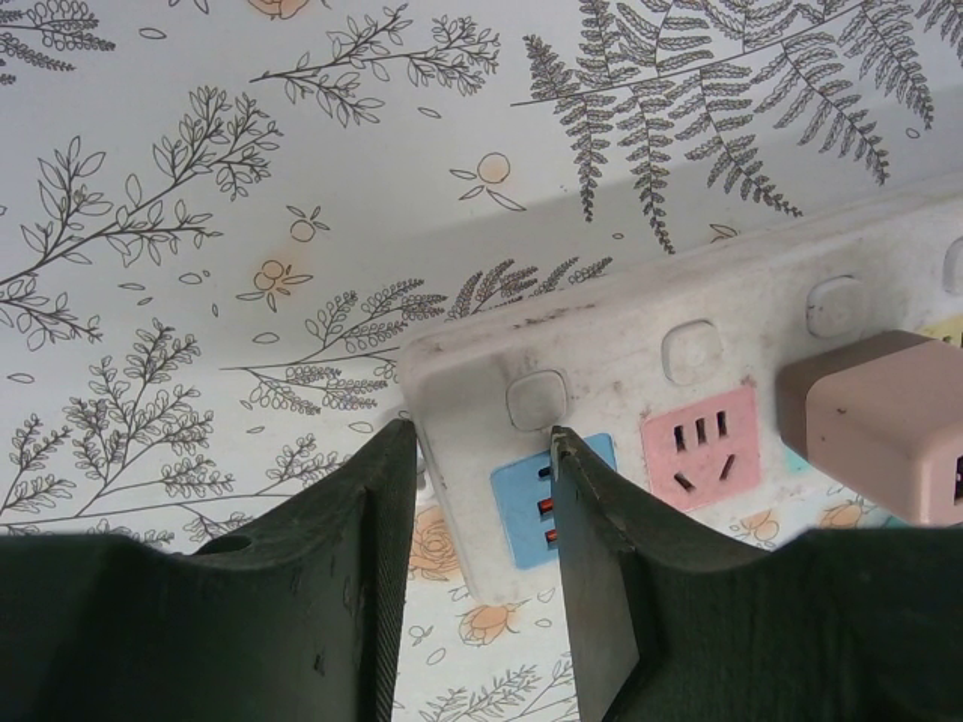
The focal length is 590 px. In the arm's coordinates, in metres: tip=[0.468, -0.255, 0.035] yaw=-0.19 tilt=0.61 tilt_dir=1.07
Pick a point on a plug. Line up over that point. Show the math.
Plug: pixel (867, 409)
Spot straight below the gripper: (480, 436)
Gap right in the image ≈ 0.082 m
Gap up in the image ≈ 0.013 m
Image right, in the arm's axes = (cos(yaw), sin(yaw)) = (cos(-0.19), sin(-0.19)) = (0.982, -0.189)
Image up, in the arm's axes = (-sin(yaw), cos(yaw)) = (0.189, 0.982)
Move = gap right * image right + gap up * image up = 0.082 * (0.982, -0.189) + 0.013 * (0.189, 0.982) = (0.083, -0.003) m
Target = tip + move = (0.468, -0.255) + (0.083, -0.003) = (0.551, -0.258) m
Length of the move = sqrt(0.083^2 + (-0.003)^2) = 0.083 m
Lined up before the move (within 0.02 m)? 0.083 >= 0.02, so no
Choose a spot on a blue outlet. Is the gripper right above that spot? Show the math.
Blue outlet: pixel (522, 482)
Spot straight below the gripper: (480, 436)
Gap right in the image ≈ 0.011 m
Gap up in the image ≈ -0.012 m
Image right, in the arm's axes = (cos(yaw), sin(yaw)) = (cos(-0.19), sin(-0.19)) = (0.982, -0.189)
Image up, in the arm's axes = (-sin(yaw), cos(yaw)) = (0.189, 0.982)
Move = gap right * image right + gap up * image up = 0.011 * (0.982, -0.189) + (-0.012) * (0.189, 0.982) = (0.009, -0.014) m
Target = tip + move = (0.468, -0.255) + (0.009, -0.014) = (0.477, -0.269) m
Length of the move = sqrt(0.009^2 + (-0.014)^2) = 0.017 m
Lined up (within 0.02 m)? 0.017 < 0.02, so yes
